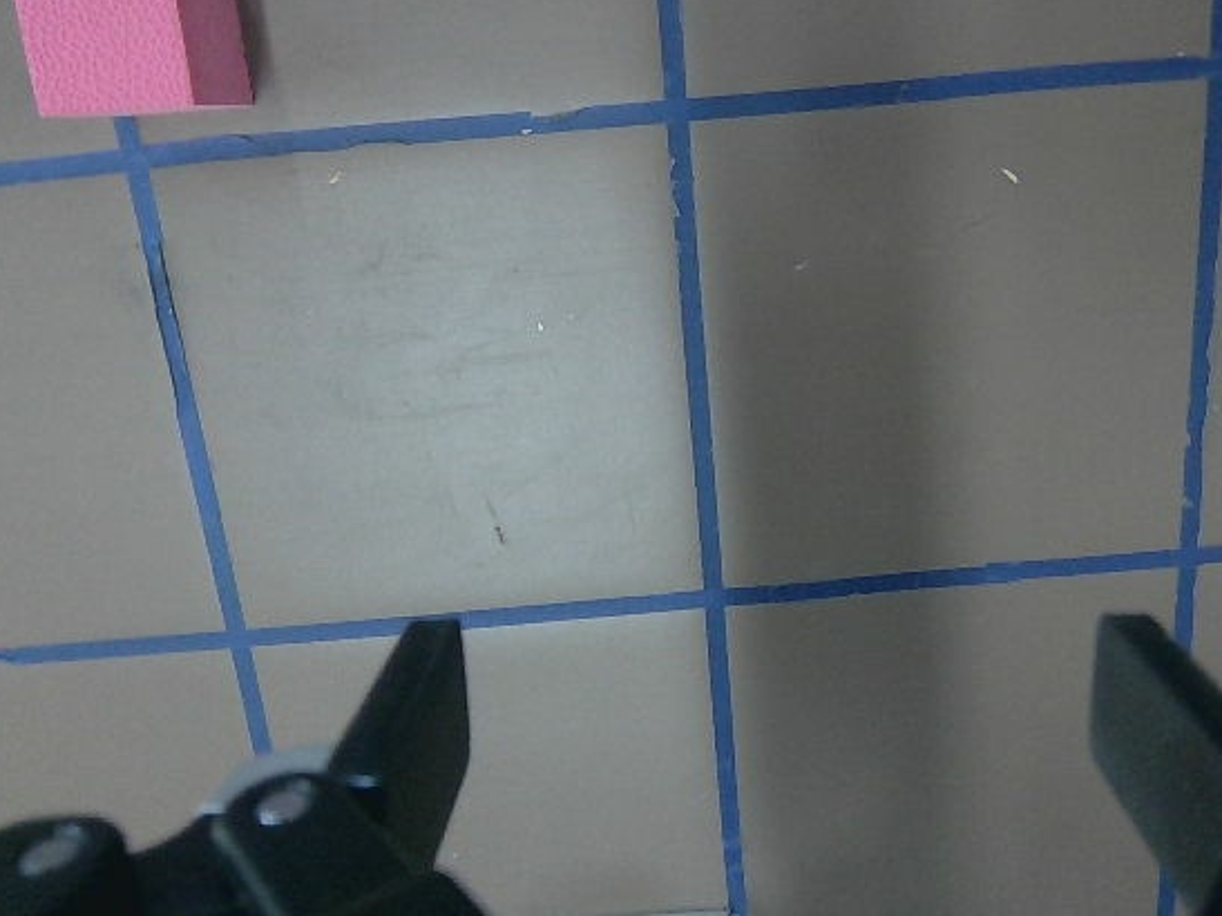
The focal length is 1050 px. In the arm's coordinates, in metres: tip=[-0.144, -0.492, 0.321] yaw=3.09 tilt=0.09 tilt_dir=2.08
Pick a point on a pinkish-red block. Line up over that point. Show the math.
Pinkish-red block: at (128, 23)
Where the gripper would land: (711, 262)
Gap right in the image ≈ -0.217 m
Gap up in the image ≈ 0.104 m
Image right, in the arm's axes = (cos(yaw), sin(yaw)) = (cos(3.09), sin(3.09)) = (-0.999, 0.052)
Image up, in the arm's axes = (-sin(yaw), cos(yaw)) = (-0.052, -0.999)
Move = gap right × image right + gap up × image up = -0.217 × (-0.999, 0.052) + 0.104 × (-0.052, -0.999) = (0.211, -0.115) m
Goal = tip + move = (-0.144, -0.492) + (0.211, -0.115) = (0.067, -0.607) m
Distance to move = √(0.211² + (-0.115)²) = 0.240 m
Already lined up (within 0.02 m)? 0.240 ≥ 0.02, so no
